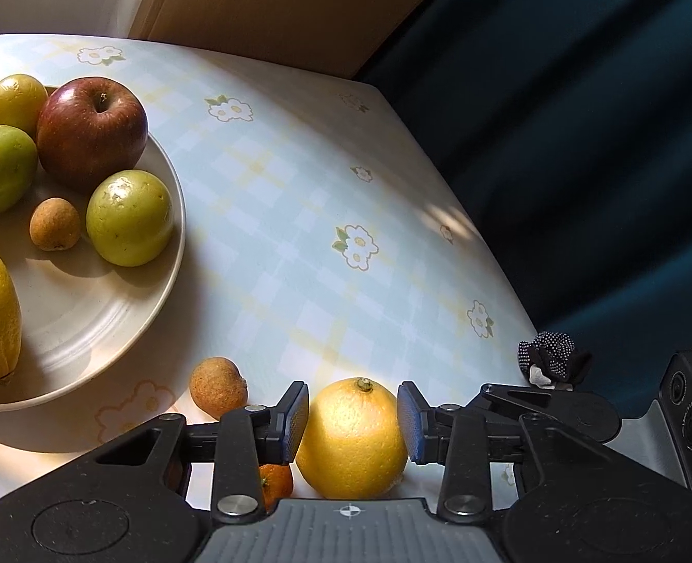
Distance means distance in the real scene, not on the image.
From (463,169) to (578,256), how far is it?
202 millimetres

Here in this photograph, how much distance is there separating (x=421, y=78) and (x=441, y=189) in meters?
0.193

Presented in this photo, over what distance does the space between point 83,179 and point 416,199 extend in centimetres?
32.3

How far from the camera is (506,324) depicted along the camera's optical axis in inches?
15.28

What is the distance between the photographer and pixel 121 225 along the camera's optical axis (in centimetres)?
15.0

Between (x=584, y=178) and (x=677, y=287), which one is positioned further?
(x=584, y=178)

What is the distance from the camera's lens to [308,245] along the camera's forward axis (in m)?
0.271

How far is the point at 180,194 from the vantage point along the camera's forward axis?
0.193 m

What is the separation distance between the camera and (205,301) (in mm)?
201

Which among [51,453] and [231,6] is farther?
[231,6]

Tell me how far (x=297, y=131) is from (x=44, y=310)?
26.7cm

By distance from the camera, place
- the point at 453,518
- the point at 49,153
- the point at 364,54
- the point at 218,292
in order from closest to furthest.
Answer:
the point at 453,518 → the point at 49,153 → the point at 218,292 → the point at 364,54

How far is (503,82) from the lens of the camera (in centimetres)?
44.8

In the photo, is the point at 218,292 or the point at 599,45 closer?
the point at 218,292

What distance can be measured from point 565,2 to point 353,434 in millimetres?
565

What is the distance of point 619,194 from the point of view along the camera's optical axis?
1.263 ft

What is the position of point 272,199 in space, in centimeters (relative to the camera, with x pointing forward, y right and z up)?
(27.2, -5.3, 5.9)

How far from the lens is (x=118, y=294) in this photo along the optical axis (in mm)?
167

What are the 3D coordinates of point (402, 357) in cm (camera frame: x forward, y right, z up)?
(26.9, 4.0, -5.4)

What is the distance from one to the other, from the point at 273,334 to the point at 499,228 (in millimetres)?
399

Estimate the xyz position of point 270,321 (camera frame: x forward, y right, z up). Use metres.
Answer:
(0.220, -0.044, -0.023)

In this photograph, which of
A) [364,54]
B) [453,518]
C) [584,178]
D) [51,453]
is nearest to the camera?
[453,518]

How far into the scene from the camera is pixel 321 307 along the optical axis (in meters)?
0.249
